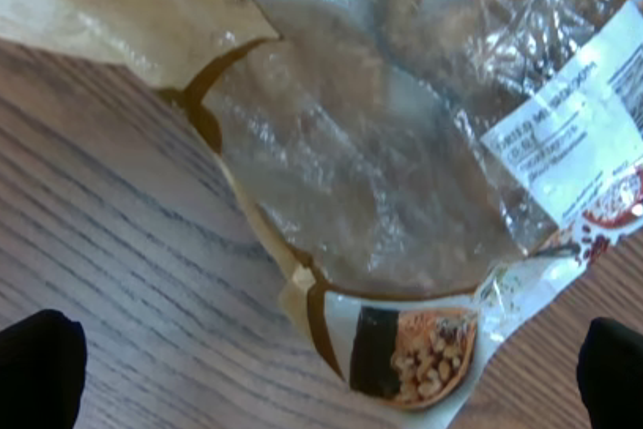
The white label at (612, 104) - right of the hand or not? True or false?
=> true
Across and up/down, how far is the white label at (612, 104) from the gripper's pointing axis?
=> 2.9 inches right and 1.1 inches up
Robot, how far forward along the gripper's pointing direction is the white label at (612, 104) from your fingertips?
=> 1.9 inches
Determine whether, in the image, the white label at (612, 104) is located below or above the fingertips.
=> above
